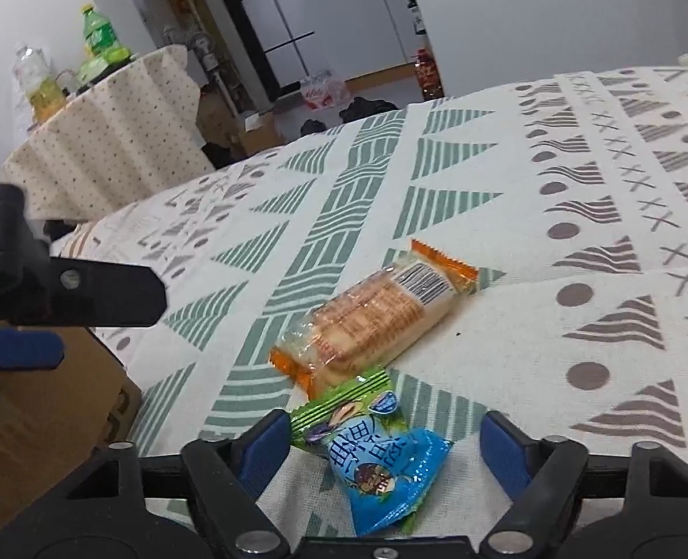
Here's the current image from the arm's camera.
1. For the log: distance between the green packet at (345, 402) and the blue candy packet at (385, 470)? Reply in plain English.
approx 3.5 cm
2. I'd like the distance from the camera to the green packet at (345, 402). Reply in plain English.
I'd estimate 16.5 cm.
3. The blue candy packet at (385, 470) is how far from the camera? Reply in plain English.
The camera is 13.7 cm from the blue candy packet at (385, 470).
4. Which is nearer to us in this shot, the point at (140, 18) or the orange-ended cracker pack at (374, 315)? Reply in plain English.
The orange-ended cracker pack at (374, 315) is nearer.
